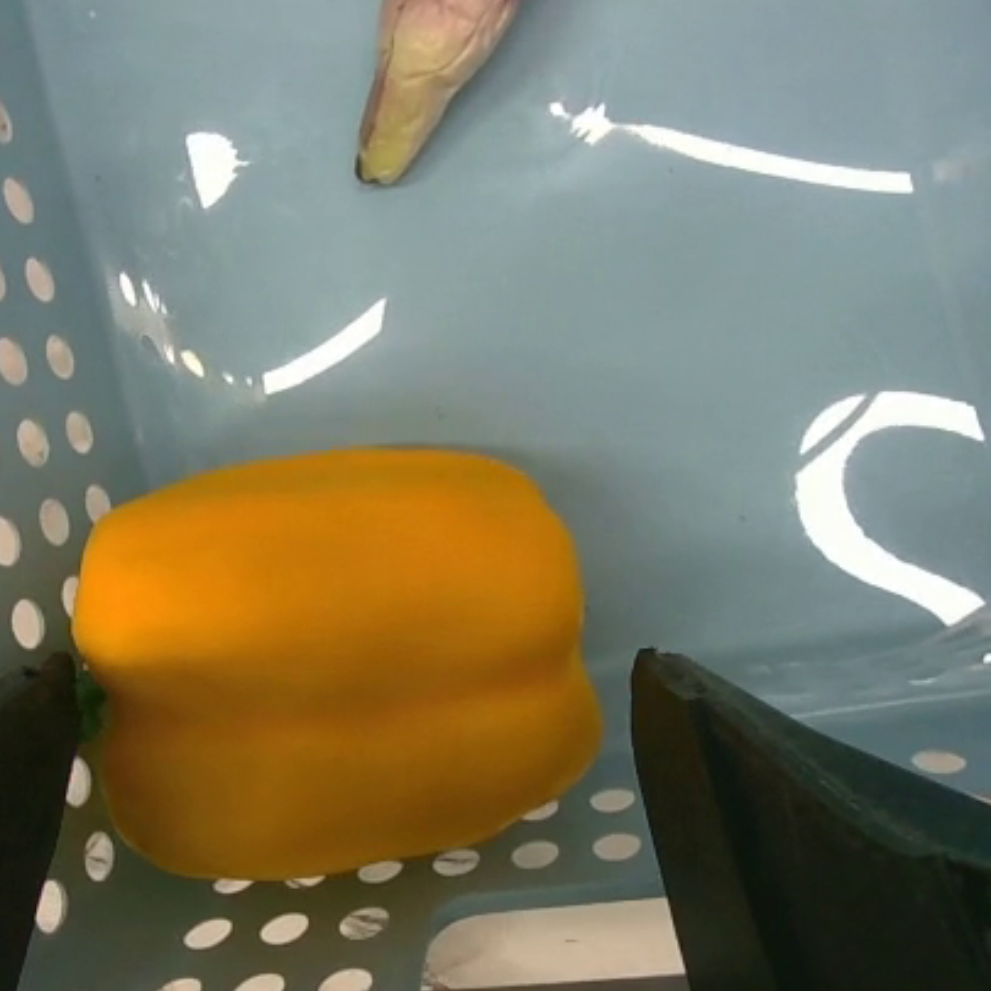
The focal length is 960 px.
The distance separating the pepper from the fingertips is 1.4 cm.
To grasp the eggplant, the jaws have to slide right.
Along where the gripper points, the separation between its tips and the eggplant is 8.7 cm.
